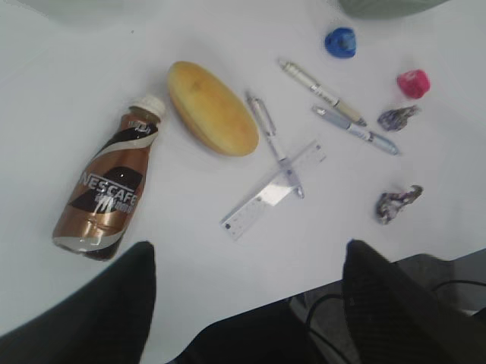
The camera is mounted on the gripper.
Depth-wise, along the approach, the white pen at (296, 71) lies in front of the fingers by 38cm.
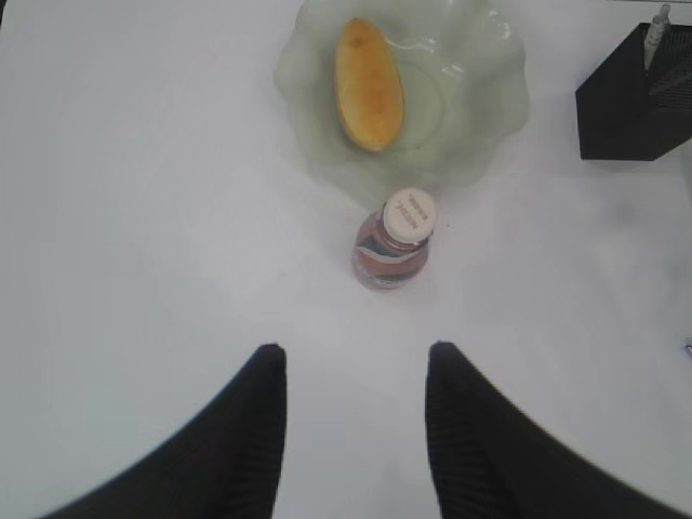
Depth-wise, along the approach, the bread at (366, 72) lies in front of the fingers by 36cm.
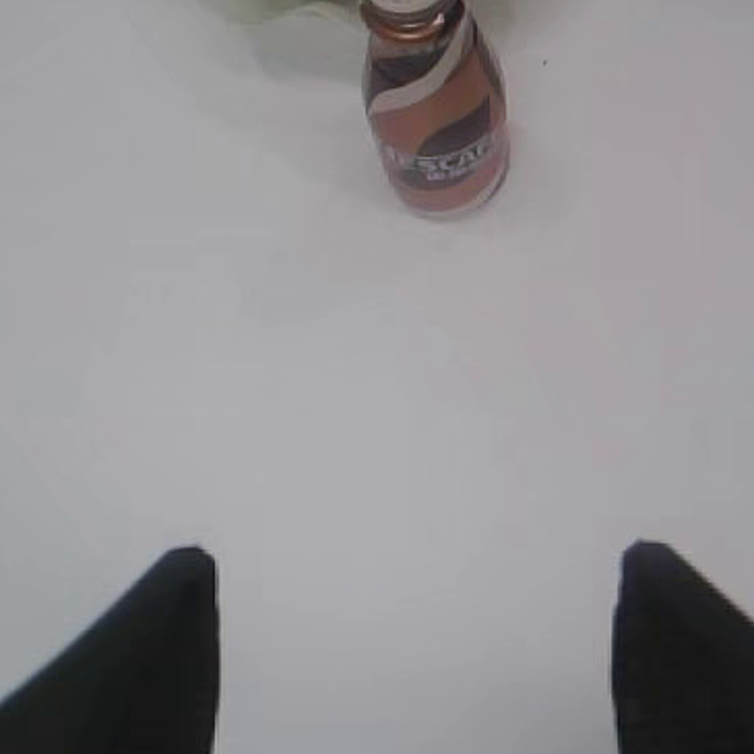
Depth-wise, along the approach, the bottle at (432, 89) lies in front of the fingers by 28cm.
